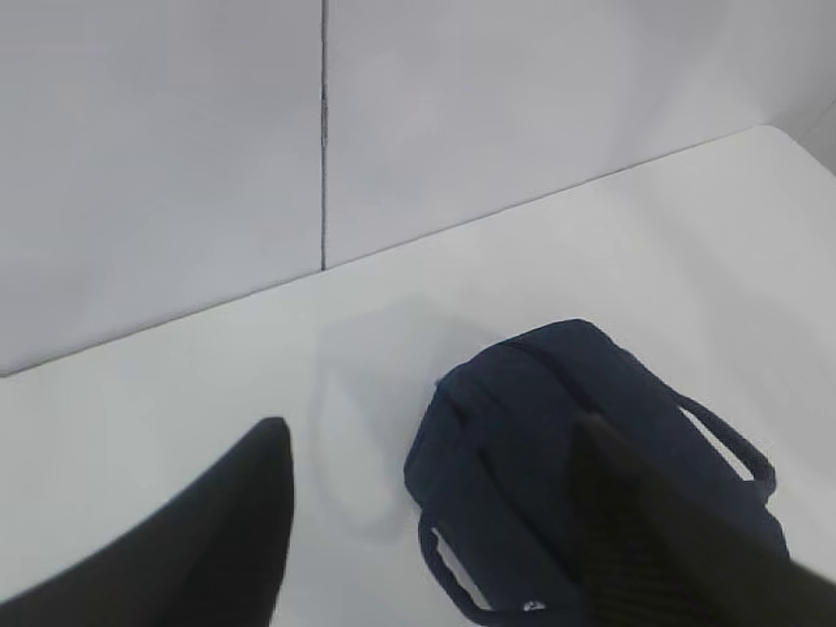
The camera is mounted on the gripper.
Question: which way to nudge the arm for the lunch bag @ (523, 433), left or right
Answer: The lunch bag @ (523, 433)? right.

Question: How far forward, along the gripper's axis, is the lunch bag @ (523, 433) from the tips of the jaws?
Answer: 9.4 inches along the approach axis.

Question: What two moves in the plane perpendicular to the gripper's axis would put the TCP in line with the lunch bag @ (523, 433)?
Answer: You'd move 2.4 inches to the right and 5.8 inches down.

